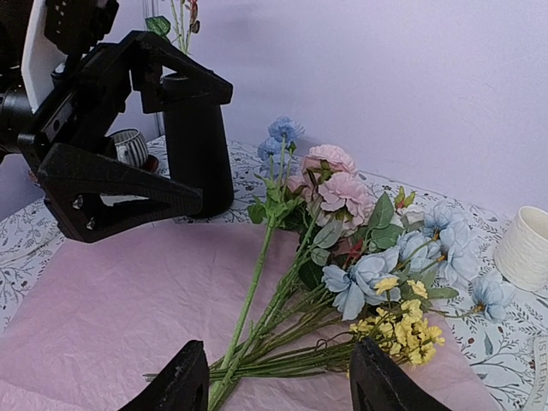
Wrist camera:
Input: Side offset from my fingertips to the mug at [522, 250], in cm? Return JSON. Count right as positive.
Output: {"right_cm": 32.2}
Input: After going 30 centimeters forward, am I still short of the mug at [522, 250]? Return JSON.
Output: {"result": false}
